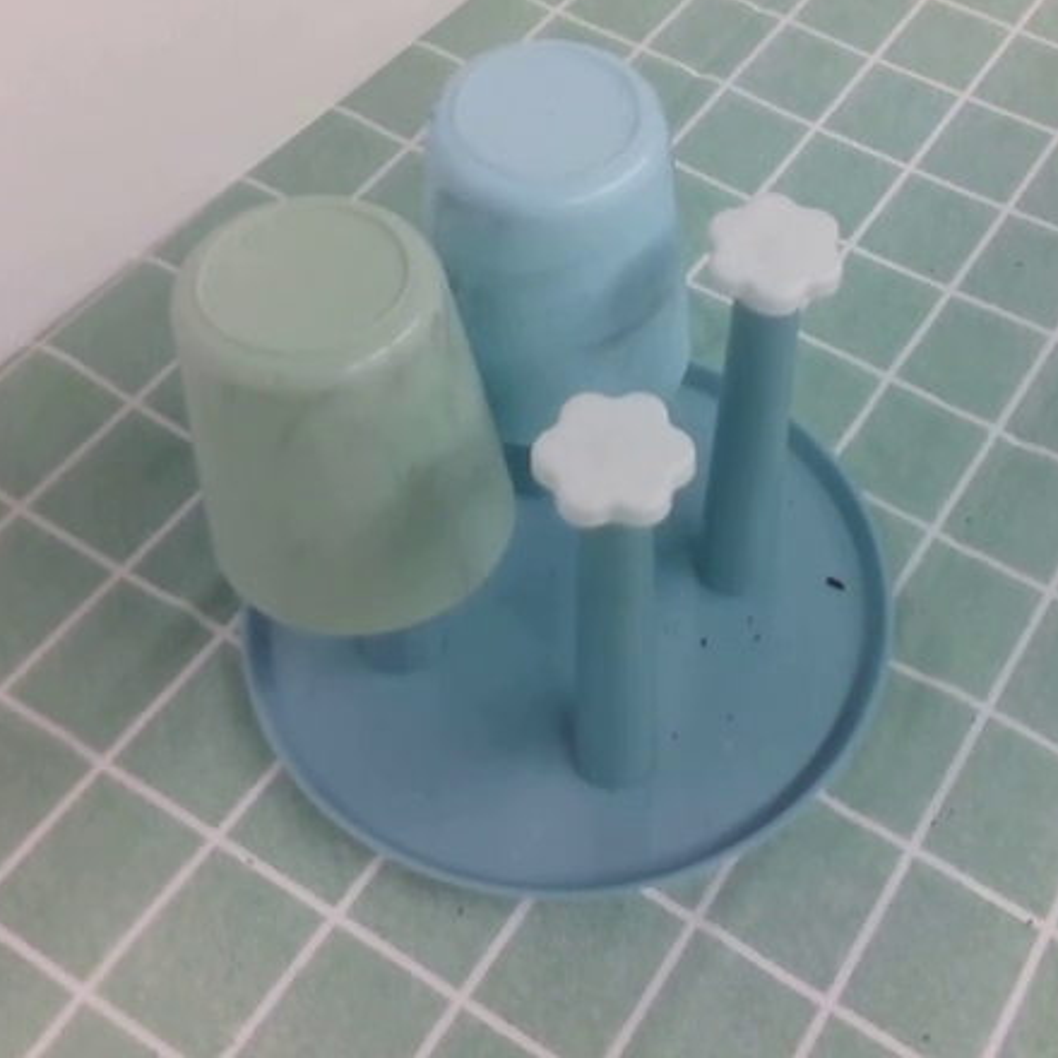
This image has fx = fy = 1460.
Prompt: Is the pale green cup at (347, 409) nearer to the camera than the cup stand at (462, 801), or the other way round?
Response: pale green cup

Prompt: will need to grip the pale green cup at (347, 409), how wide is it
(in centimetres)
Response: 6.4

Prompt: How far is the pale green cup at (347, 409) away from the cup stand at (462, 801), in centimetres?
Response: 12.5

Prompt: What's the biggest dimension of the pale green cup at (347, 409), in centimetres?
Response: 10.4

